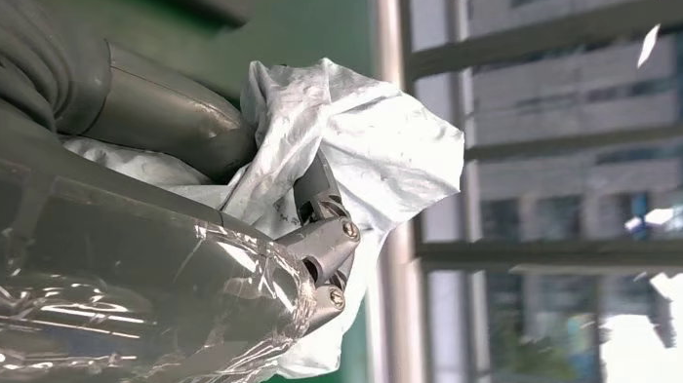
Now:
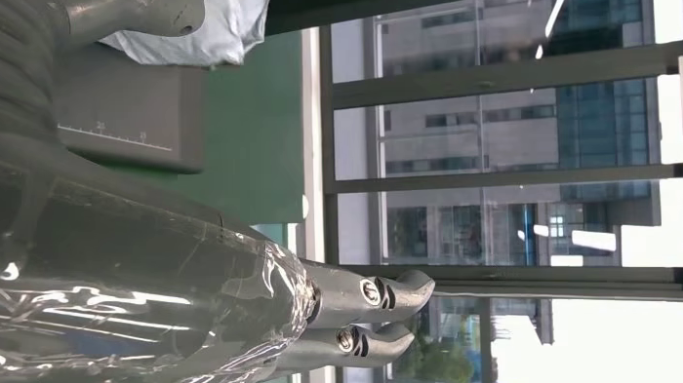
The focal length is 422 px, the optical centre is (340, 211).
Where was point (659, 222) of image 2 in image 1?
out of view
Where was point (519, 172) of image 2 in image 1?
[630, 130]
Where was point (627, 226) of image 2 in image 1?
out of view
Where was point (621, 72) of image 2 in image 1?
out of view
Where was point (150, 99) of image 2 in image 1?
out of view
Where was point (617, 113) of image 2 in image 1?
out of view
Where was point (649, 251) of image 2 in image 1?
out of view
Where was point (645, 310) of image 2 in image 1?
out of view
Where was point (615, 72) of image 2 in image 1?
out of view
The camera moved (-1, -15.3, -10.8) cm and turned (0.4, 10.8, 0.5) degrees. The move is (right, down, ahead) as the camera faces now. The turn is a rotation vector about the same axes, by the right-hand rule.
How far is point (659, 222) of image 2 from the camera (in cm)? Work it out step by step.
In image 1: out of view, so can't triangulate
Estimated depth ~ 201.0 cm
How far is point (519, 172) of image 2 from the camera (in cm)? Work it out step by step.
In image 1: (630, 130)
Lens distortion: small
Corrected for the turn = (630, 130) rotated by (-0.4, -10.8, -0.5) degrees = (524, 139)
Disparity in y = 139 - 172 = -33 px
Pixels from centre = 139 - 211 = -72 px
Depth = (focal length * move down - pixels from centre * move ahead) / disparity = (422 * (-15.3) - (-72) * (-10.8)) / (-33) = (-6456.6 - 777.6) / (-33) = -7234.2 / (-33) = 219.2 cm
